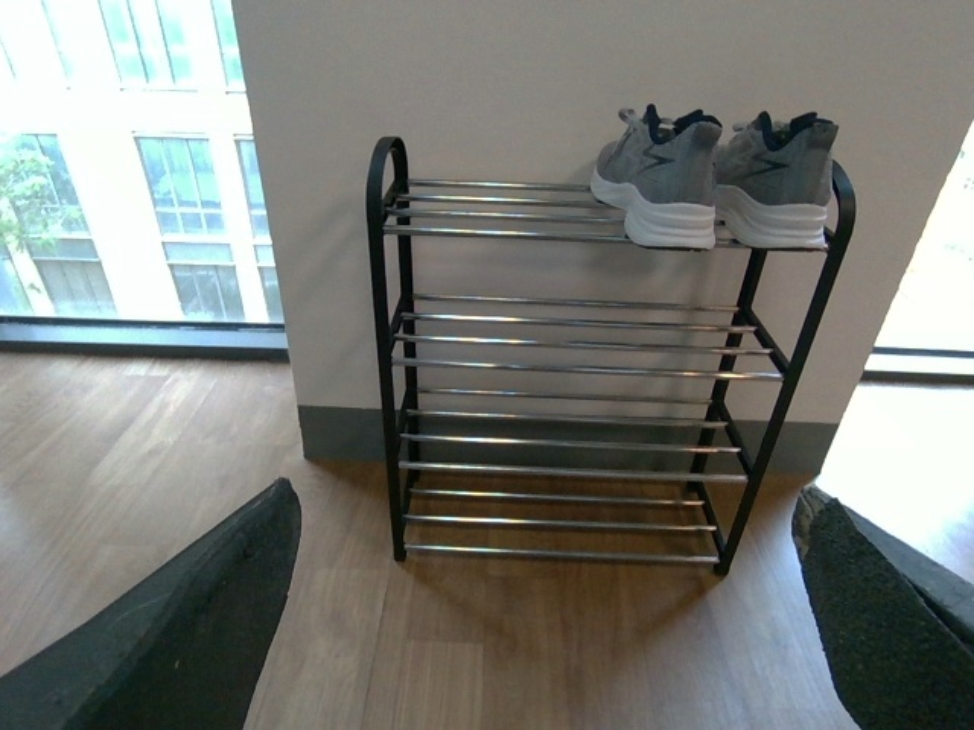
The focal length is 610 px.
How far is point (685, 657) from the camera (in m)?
0.742
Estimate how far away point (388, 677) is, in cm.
71.6
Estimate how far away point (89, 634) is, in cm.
6.6
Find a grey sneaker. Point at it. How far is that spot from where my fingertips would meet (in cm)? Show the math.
Where the fingertips would meet: at (539, 501), depth ≈ 10.2 cm
Grey sneaker: at (655, 174), depth ≈ 56.1 cm
Forward = object depth - fingertip depth = 56.1 - 10.2 = 45.9 cm
Right of the fingertips ≈ 14.7 cm
Down from the fingertips ≈ -20.6 cm
Straight-line distance = √(forward² + right² + down²) = √(45.9² + 14.7² + (-20.6)²) = 52.4 cm
